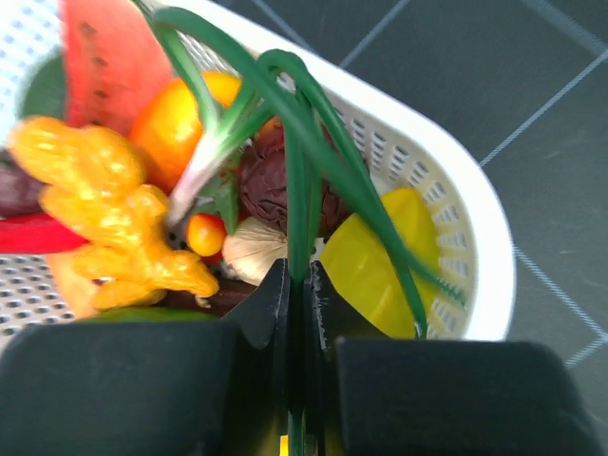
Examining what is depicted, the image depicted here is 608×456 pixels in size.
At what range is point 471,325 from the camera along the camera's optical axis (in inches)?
5.30

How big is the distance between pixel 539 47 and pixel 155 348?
25.7 cm

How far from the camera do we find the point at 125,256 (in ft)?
0.705

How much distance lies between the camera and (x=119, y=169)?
193 millimetres

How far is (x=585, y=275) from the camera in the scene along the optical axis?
7.70 inches

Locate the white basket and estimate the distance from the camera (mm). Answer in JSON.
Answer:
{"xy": [475, 247], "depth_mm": 137}

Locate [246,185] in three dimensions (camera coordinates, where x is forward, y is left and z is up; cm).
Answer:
(19.0, 3.0, 2.1)

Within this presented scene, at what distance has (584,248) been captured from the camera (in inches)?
7.73

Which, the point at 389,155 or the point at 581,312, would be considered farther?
the point at 581,312

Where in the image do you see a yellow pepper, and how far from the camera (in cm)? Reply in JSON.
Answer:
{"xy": [380, 256], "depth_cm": 17.2}

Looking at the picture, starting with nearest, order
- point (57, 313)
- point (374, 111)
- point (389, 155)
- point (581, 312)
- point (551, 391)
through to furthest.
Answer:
point (551, 391) < point (374, 111) < point (389, 155) < point (581, 312) < point (57, 313)

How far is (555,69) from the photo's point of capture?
0.678ft

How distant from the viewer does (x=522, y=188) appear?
0.208 meters

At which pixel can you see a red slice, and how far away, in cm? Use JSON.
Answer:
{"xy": [104, 57], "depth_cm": 20.4}

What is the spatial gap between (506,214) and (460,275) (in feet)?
0.279

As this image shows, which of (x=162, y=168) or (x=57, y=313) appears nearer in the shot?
(x=162, y=168)

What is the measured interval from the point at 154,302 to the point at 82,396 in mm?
208

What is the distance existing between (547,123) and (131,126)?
241 millimetres

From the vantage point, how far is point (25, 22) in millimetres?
242

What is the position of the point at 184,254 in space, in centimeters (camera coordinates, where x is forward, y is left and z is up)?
(21.3, 6.9, -1.5)

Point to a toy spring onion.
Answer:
[304,161]
